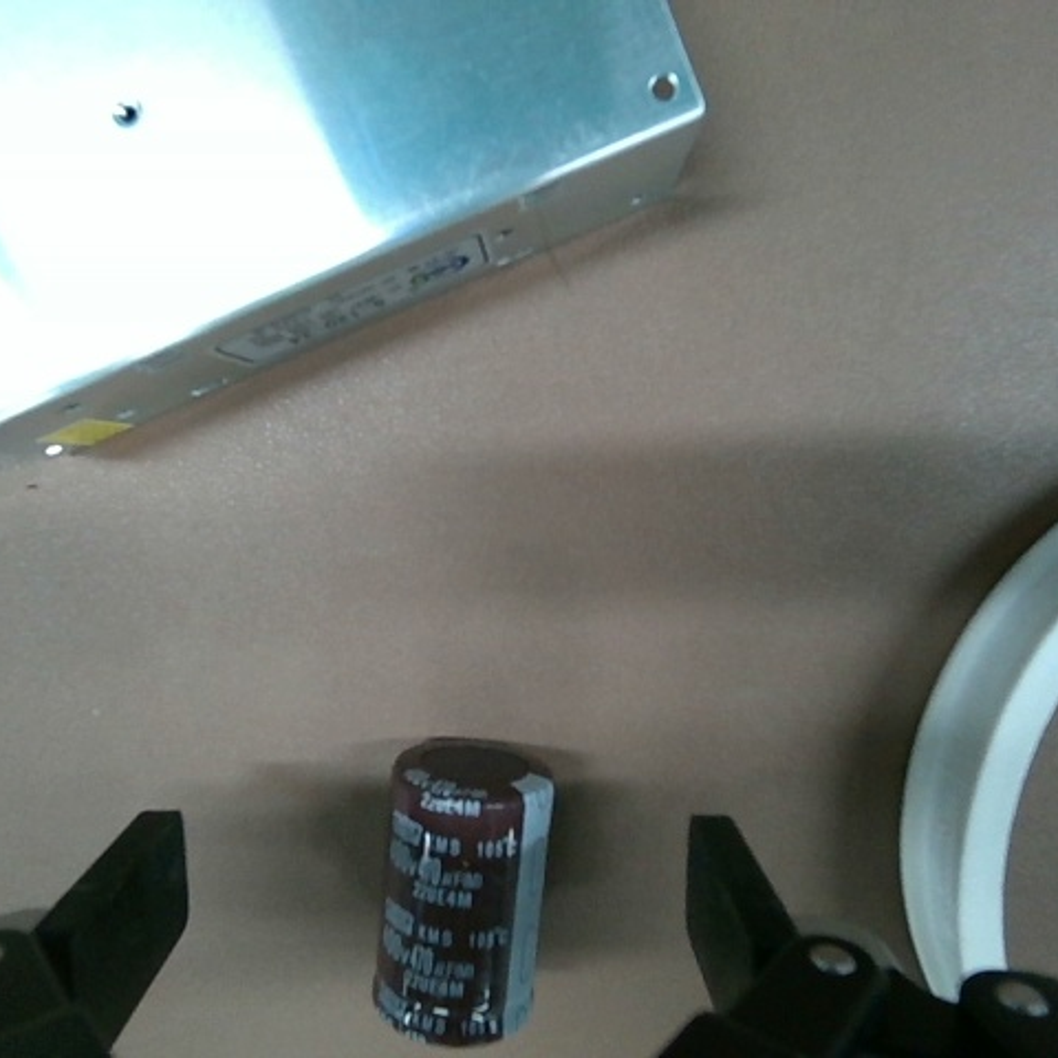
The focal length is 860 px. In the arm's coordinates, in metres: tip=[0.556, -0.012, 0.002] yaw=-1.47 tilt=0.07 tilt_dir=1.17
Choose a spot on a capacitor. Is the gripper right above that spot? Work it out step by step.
Capacitor: pixel (470, 803)
Going straight down, the gripper lands at: (436, 861)
Gap right in the picture ≈ 0.009 m
Gap up in the picture ≈ 0.018 m
Picture right, in the arm's axes = (cos(yaw), sin(yaw)) = (cos(-1.47), sin(-1.47)) = (0.101, -0.995)
Picture up, in the arm's axes = (-sin(yaw), cos(yaw)) = (0.995, 0.101)
Move = gap right × picture right + gap up × picture up = 0.009 × (0.101, -0.995) + 0.018 × (0.995, 0.101) = (0.019, -0.007) m
Goal = tip + move = (0.556, -0.012) + (0.019, -0.007) = (0.575, -0.019) m
Distance to move = √(0.019² + (-0.007)²) = 0.02025 m
Lined up (within 0.02 m)? 0.02025 ≥ 0.02, so no
